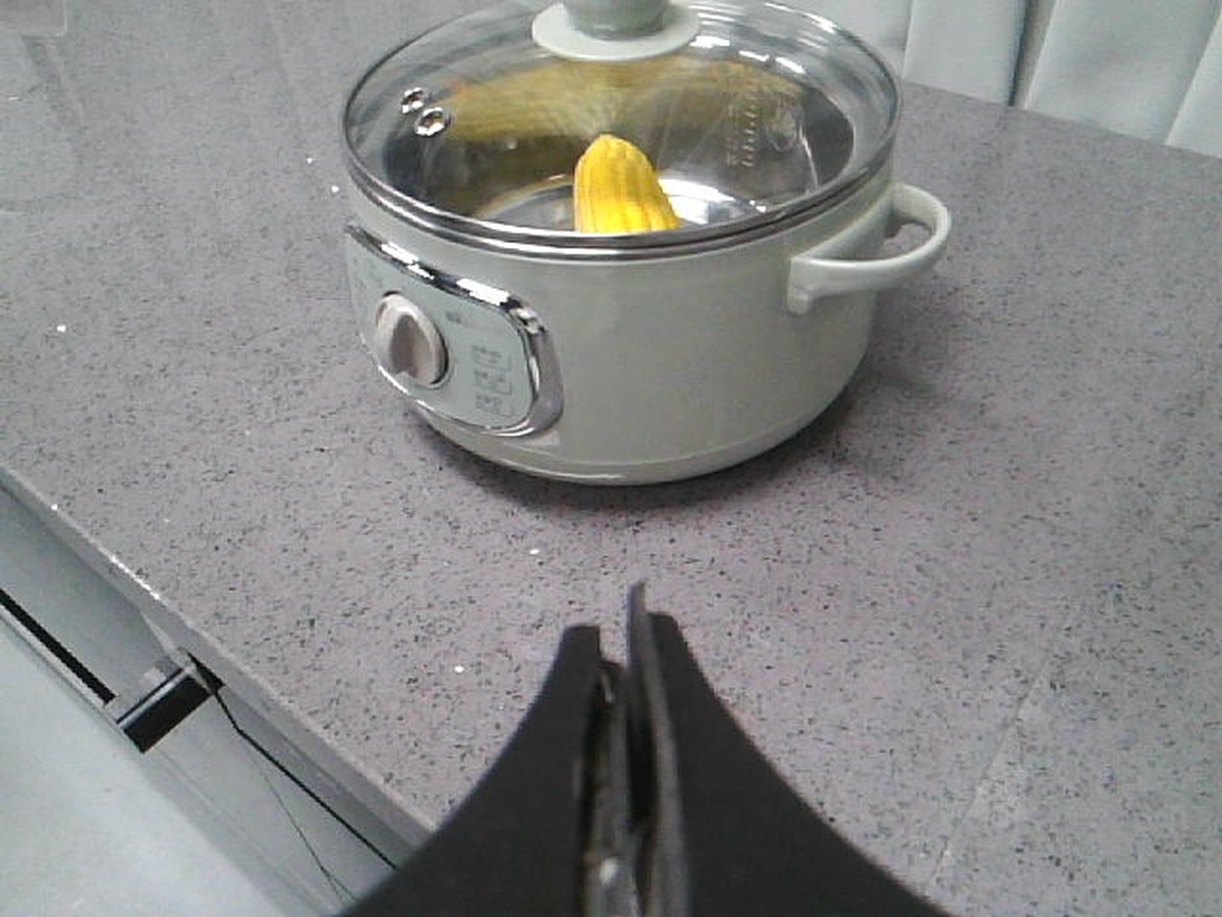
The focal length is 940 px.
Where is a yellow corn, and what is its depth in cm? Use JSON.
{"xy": [617, 191], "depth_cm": 43.7}
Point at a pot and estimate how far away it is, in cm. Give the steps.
Pixel: (659, 354)
Edges: (346, 241), (946, 241)
Size in pixels = 946 - 346 = 600 px
True size ~ 23.3 cm
Distance from the camera = focal length * true size / size in pixels = 940 * 23.3 / 600 = 36.5 cm
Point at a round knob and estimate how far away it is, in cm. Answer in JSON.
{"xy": [409, 344], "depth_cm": 37.5}
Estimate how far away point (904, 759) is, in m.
0.333
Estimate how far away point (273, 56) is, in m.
0.811
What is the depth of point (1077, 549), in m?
0.397
